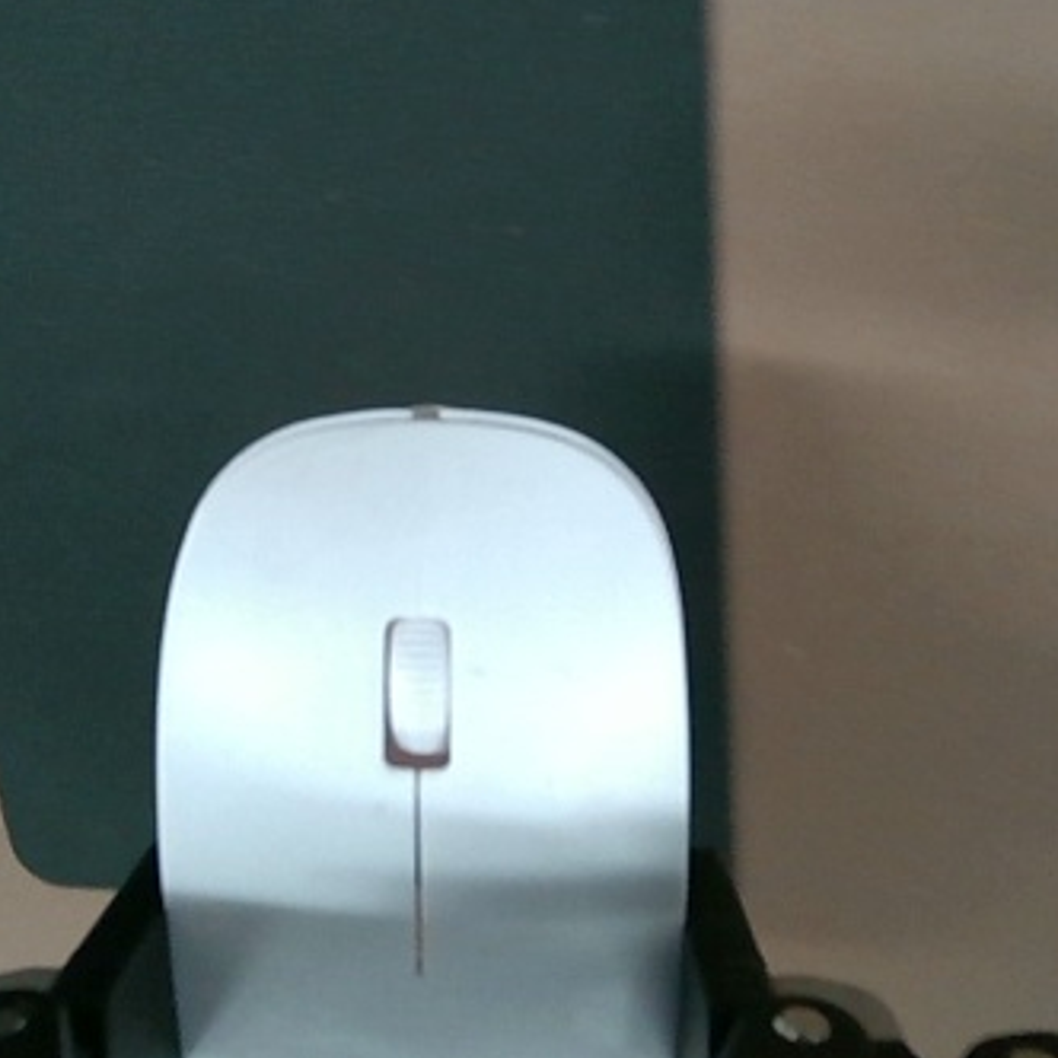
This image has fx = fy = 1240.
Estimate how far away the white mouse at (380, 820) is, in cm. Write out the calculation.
True size ~ 5.5 cm
Edge pixels: (160, 820), (686, 820)
Size in pixels = 686 - 160 = 526 px
Distance from the camera = focal length * true size / size in pixels = 1240 * 5.5 / 526 = 13.0 cm
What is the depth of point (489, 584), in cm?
12.3
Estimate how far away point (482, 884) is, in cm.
12.7
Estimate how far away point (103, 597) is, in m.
0.253
